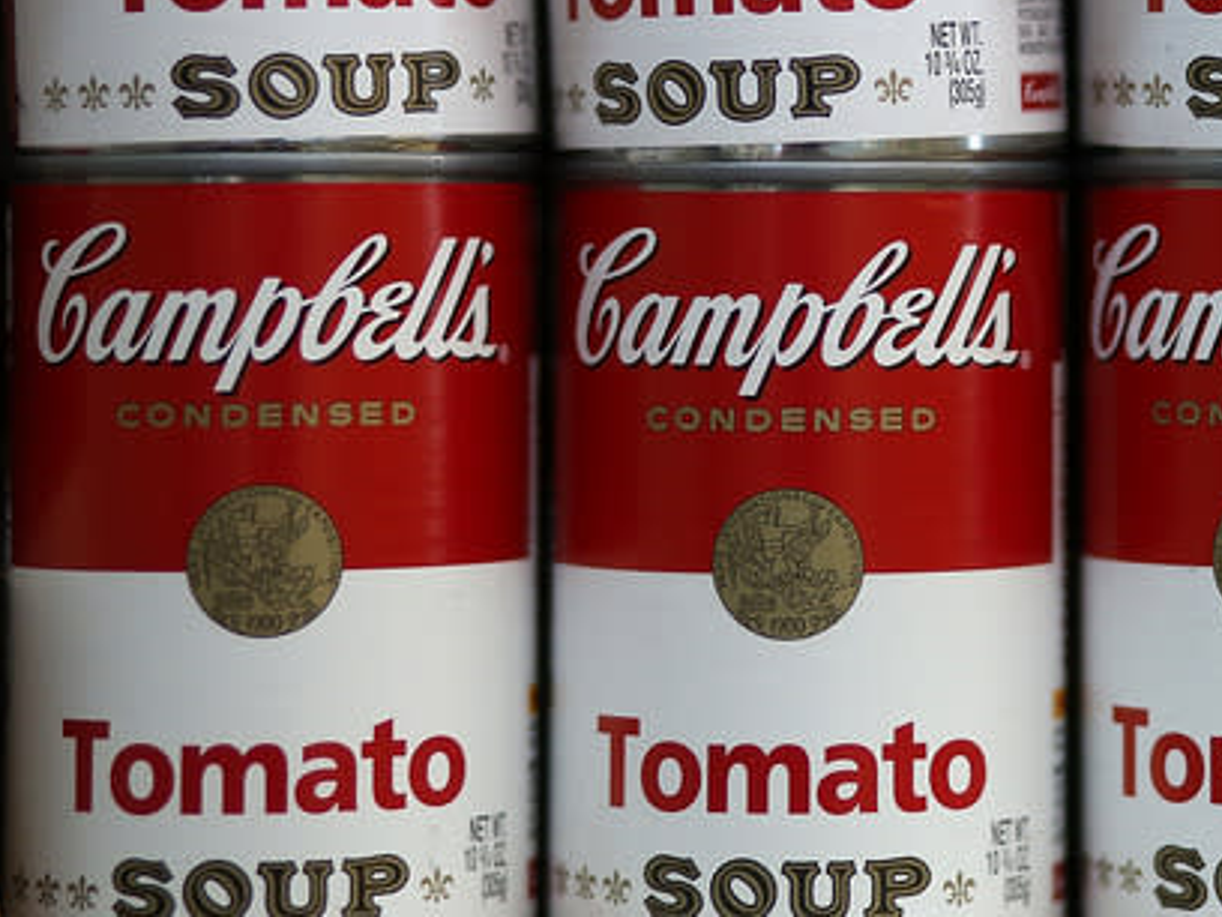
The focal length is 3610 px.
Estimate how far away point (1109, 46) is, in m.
0.476
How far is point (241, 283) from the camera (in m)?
0.462
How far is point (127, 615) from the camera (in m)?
0.464
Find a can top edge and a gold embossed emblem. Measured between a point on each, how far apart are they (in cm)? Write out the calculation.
Can top edge: at (274, 163), depth ~ 46.0 cm
Gold embossed emblem: at (265, 561), depth ~ 46.1 cm
Gap in the image plane ~ 5.1 cm
Depth gap = 46.1 - 46.0 = 0.1 cm
Total distance = sqrt(gap in the image plane**2 + depth gap**2) = sqrt(5.1**2 + 0.1**2) = 5.1 cm
